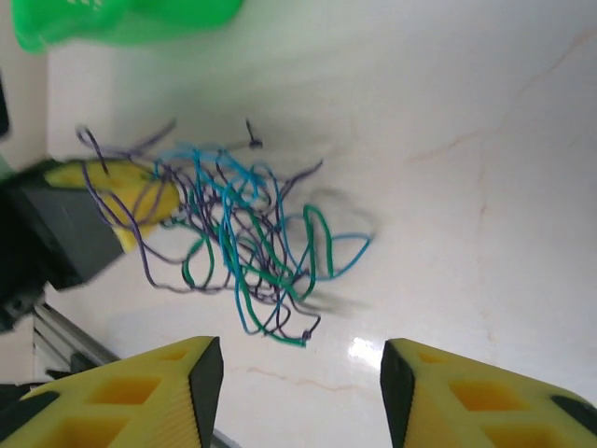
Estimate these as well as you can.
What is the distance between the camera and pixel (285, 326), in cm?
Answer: Around 24.9 cm.
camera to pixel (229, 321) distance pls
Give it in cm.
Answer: Around 28.9 cm.
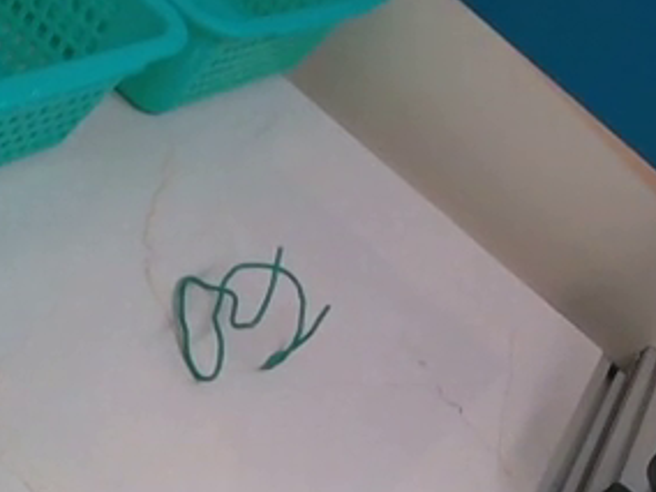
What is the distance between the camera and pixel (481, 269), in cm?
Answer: Around 73.4 cm.
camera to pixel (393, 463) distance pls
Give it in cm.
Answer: Around 52.7 cm.
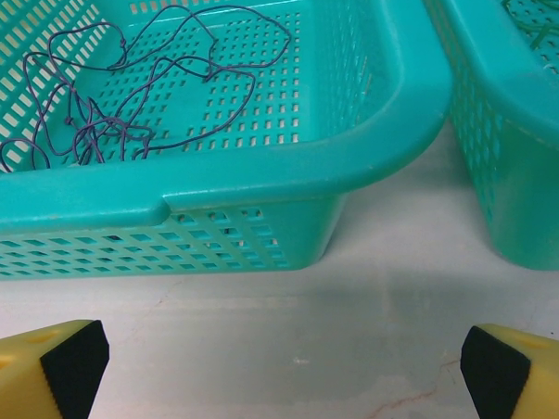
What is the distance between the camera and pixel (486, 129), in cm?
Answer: Around 13.3 cm.
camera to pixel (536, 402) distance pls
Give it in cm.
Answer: Around 6.8 cm.
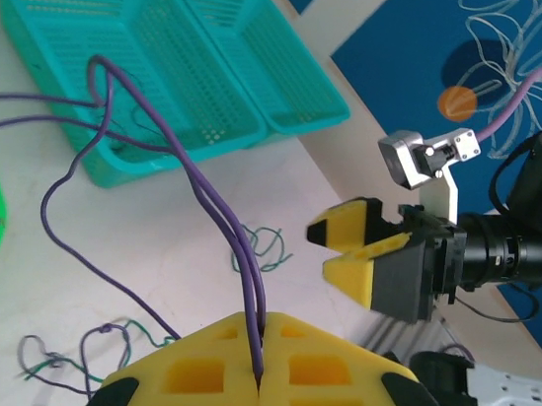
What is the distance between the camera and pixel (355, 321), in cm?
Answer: Around 63.6 cm.
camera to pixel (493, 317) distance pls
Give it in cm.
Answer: Around 74.5 cm.
